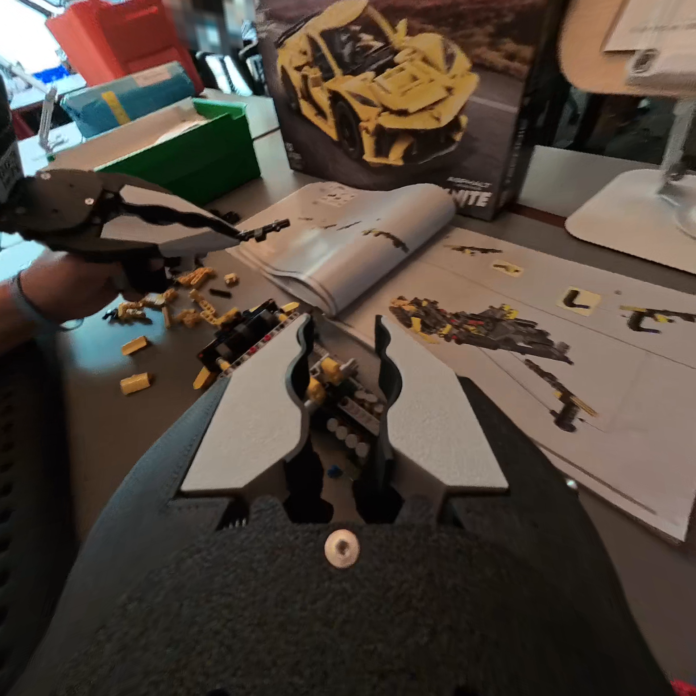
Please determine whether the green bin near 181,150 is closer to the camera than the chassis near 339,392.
No
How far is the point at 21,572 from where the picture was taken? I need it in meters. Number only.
0.174
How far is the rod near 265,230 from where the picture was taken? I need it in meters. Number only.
0.264
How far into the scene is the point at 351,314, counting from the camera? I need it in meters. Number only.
0.281
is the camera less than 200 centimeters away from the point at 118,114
Yes
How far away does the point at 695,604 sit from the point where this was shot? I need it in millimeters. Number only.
134
